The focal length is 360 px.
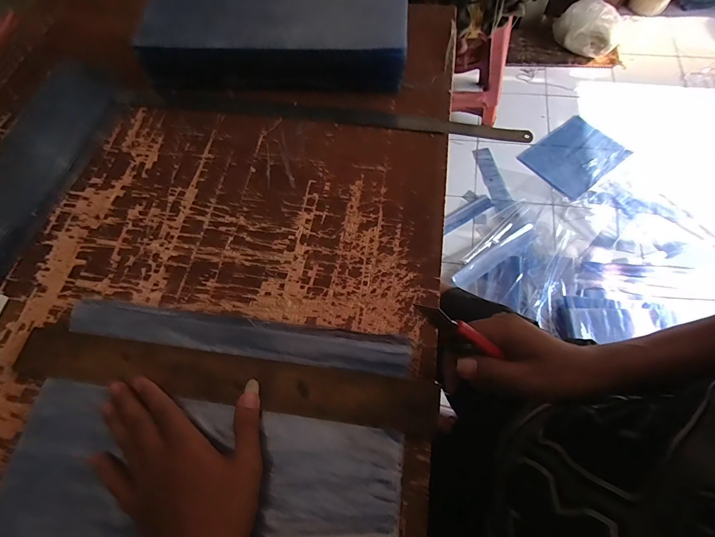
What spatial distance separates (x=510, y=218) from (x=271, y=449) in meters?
1.343

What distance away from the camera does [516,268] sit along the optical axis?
1.339 meters

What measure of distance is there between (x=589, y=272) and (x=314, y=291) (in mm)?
1280

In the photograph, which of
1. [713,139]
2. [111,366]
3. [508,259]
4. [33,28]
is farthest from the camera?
[713,139]

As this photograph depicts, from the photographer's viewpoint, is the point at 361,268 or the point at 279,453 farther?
the point at 361,268

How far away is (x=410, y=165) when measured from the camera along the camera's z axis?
487 millimetres

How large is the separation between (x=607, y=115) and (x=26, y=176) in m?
2.025

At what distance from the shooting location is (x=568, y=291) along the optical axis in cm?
129.6

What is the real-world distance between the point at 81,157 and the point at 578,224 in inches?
61.13

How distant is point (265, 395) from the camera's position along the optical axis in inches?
14.32

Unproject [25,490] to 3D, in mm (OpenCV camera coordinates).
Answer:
(-302, 202, 341)

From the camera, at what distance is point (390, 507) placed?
33.0 centimetres

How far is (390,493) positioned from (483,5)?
1.310 m

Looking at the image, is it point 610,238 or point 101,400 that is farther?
point 610,238

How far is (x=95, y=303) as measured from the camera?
40.6 cm

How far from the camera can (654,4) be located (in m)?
1.854

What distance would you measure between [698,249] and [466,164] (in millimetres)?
922

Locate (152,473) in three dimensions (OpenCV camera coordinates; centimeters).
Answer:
(-17.6, 17.6, 32.0)

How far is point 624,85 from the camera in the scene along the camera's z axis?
1.700 meters

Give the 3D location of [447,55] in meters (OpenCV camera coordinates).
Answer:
(0.145, -0.343, 0.574)

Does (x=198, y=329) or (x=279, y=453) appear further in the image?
(x=198, y=329)

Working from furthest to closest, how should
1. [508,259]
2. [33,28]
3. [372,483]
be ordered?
1. [508,259]
2. [33,28]
3. [372,483]

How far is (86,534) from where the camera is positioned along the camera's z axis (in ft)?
1.076
